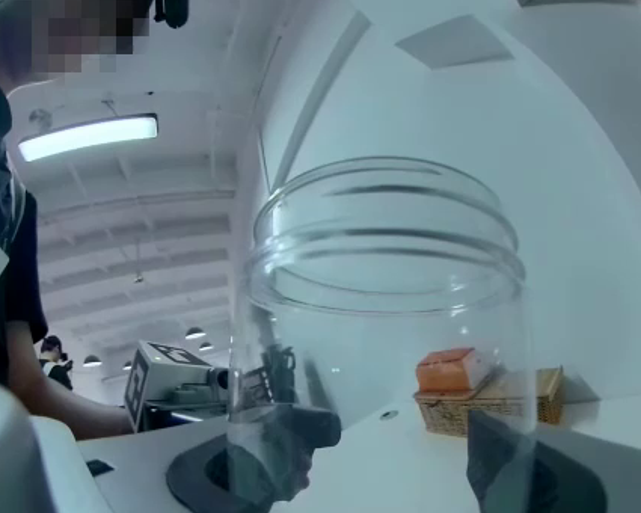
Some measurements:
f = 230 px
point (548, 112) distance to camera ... 0.27 m.
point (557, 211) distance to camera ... 0.27 m.
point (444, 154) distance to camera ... 0.50 m.
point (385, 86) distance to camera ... 0.66 m.
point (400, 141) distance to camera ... 0.63 m.
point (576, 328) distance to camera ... 0.23 m.
